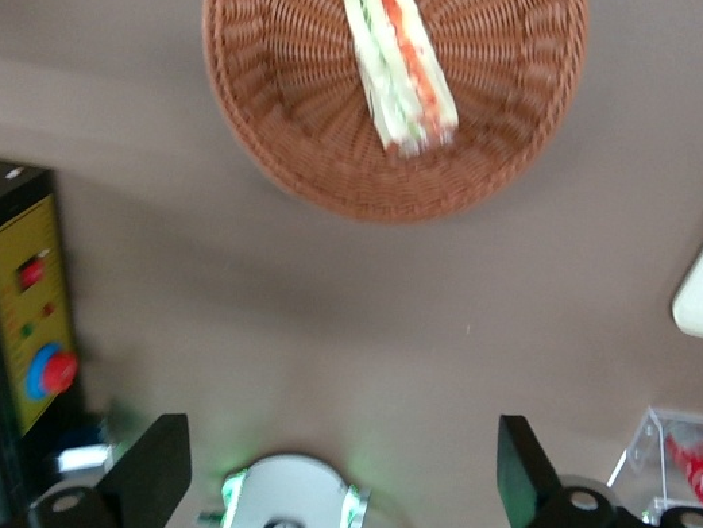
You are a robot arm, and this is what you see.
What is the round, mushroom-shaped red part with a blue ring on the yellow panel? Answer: It is a red push button, like an emergency stop button.
How far is the spot at [275, 127] from me, looking through this camera? Answer: 0.465 metres
So how far away from us is the point at [89, 450] in this picture? Answer: 0.628 metres
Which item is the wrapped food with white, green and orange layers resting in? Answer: A round wicker basket
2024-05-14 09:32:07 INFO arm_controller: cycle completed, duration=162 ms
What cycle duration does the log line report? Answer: The log line reports a cycle duration of 162 ms.
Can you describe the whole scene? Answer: A gripper's dark jaws reach in from the bottom of the view, over a plain greyish-beige surface. A woven container with food in it is at the top, and a black and yellow control box is on the left. A clear container with something red inside is at the lower right.
Depth to the sandwich at [400, 57], please. Answer: 0.370 metres
Give the 3D distance separating the spot at [275, 127] and the sandwich at [400, 57]. Answer: 0.141 metres
